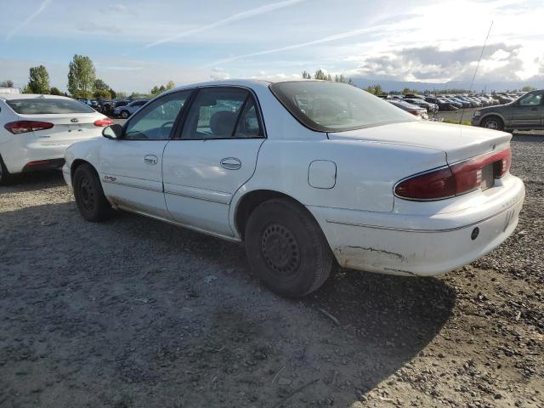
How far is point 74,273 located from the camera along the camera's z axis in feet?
11.9

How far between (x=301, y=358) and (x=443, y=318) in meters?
1.05

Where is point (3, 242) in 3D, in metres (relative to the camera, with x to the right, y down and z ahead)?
(-2.74, 0.40, 4.39)

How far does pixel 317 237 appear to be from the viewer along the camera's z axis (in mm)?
2807

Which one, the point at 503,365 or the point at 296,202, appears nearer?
the point at 503,365

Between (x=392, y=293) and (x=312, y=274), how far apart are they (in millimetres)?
707

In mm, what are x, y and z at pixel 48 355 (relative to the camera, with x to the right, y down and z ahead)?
(-1305, 884, 2504)

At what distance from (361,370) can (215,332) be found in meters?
0.93

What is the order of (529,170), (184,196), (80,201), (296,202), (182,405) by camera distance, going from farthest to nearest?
(529,170) > (80,201) > (184,196) > (296,202) > (182,405)

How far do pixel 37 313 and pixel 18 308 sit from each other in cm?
18

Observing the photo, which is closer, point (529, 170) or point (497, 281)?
point (497, 281)

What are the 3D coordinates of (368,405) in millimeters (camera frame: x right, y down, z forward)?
(470, 983, 2094)

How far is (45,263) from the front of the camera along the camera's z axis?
3.83 metres

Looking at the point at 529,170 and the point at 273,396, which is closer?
the point at 273,396

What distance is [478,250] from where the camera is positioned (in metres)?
2.58

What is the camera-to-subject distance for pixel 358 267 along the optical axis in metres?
2.72

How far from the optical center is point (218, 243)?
429 cm

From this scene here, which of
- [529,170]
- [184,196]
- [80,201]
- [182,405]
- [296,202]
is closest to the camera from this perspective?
[182,405]

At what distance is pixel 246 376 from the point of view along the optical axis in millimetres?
2314

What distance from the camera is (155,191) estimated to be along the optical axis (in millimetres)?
3941

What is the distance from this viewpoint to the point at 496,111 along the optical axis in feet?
48.3

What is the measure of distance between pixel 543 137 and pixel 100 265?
1481 centimetres

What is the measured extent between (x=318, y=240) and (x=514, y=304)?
4.80 feet
